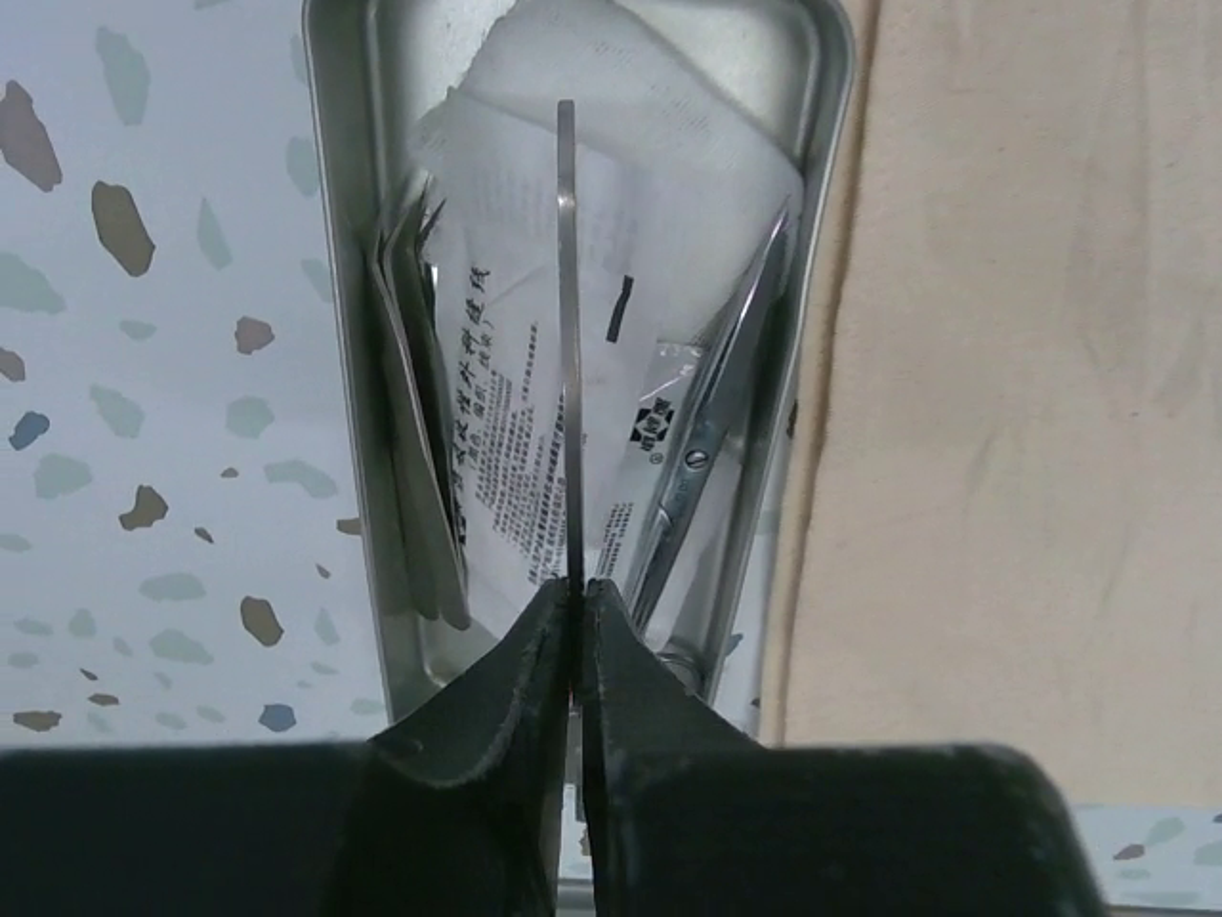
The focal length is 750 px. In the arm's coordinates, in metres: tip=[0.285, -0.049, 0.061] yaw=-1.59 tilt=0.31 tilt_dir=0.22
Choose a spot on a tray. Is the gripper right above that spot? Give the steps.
Tray: at (337, 285)
Where the gripper would land: (597, 502)
Offset right in the image ≈ -0.052 m
Offset up in the image ≈ 0.051 m
Image right, in the arm's axes = (cos(yaw), sin(yaw)) = (cos(-1.59), sin(-1.59)) = (-0.019, -1.000)
Image up, in the arm's axes = (-sin(yaw), cos(yaw)) = (1.000, -0.019)
Move = offset right * image right + offset up * image up = -0.052 * (-0.019, -1.000) + 0.051 * (1.000, -0.019) = (0.052, 0.051) m
New position = tip + move = (0.285, -0.049) + (0.052, 0.051) = (0.337, 0.002) m
Length of the move = sqrt(0.052^2 + 0.051^2) = 0.073 m
Lined up (within 0.02 m)? 0.073 >= 0.02, so no
